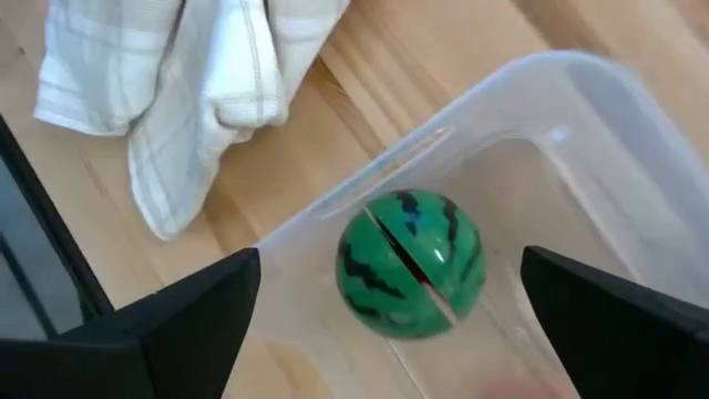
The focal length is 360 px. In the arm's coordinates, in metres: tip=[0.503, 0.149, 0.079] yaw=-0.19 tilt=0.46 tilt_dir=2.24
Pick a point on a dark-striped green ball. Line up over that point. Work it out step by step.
Dark-striped green ball: pixel (412, 264)
Going straight down, the gripper lands at: (409, 252)
Offset right in the picture ~ 0.002 m
Offset up in the picture ~ -0.004 m
Picture right, in the arm's axes = (cos(yaw), sin(yaw)) = (cos(-0.19), sin(-0.19)) = (0.982, -0.189)
Picture up, in the arm's axes = (-sin(yaw), cos(yaw)) = (0.189, 0.982)
Move = offset right * picture right + offset up * picture up = 0.002 * (0.982, -0.189) + (-0.004) * (0.189, 0.982) = (0.001, -0.004) m
Target = tip + move = (0.503, 0.149) + (0.001, -0.004) = (0.504, 0.145) m
Distance to move = sqrt(0.001**2 + (-0.004)**2) = 0.004 m
Lined up to begin with (within 0.02 m)? 0.004 < 0.02, so yes
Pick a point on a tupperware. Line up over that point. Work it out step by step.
Tupperware: pixel (576, 101)
Going straight down, the gripper lands at: (409, 252)
Offset right in the picture ~ 0.061 m
Offset up in the picture ~ 0.062 m
Picture right, in the arm's axes = (cos(yaw), sin(yaw)) = (cos(-0.19), sin(-0.19)) = (0.982, -0.189)
Picture up, in the arm's axes = (-sin(yaw), cos(yaw)) = (0.189, 0.982)
Move = offset right * picture right + offset up * picture up = 0.061 * (0.982, -0.189) + 0.062 * (0.189, 0.982) = (0.072, 0.049) m
Target = tip + move = (0.503, 0.149) + (0.072, 0.049) = (0.575, 0.198) m
Distance to move = sqrt(0.072**2 + 0.049**2) = 0.087 m
Lined up to begin with (within 0.02 m)? 0.087 >= 0.02, so no
